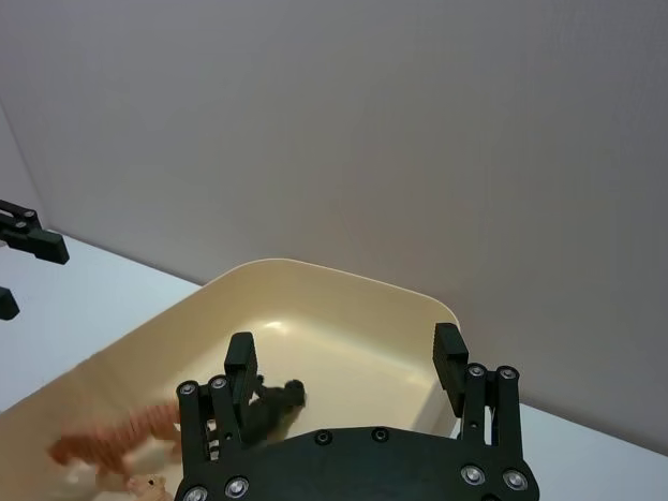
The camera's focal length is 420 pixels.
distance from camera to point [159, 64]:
433 mm
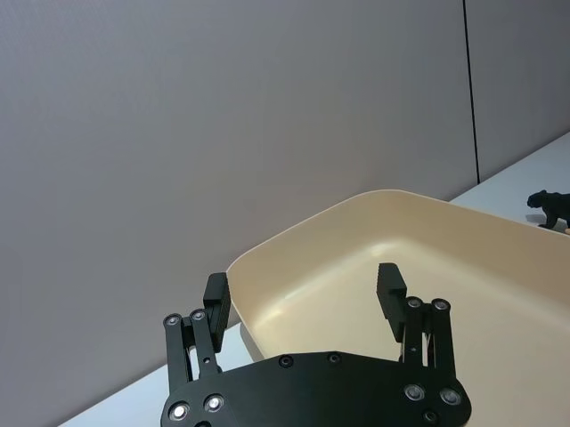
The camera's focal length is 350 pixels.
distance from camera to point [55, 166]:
297 mm
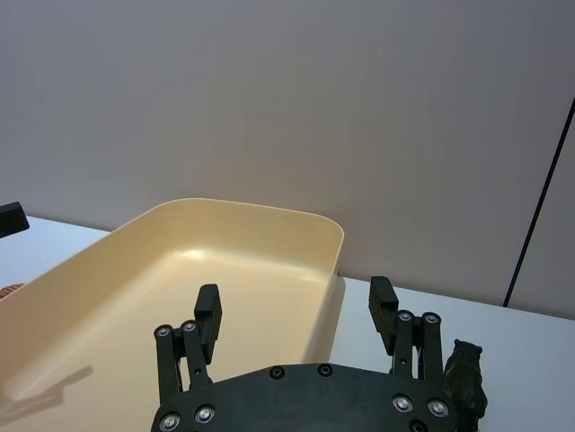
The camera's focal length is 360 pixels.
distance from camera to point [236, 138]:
427 mm
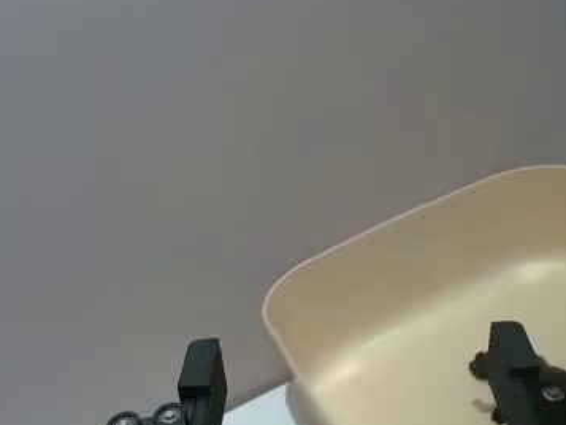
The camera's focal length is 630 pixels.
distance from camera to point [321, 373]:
409 mm
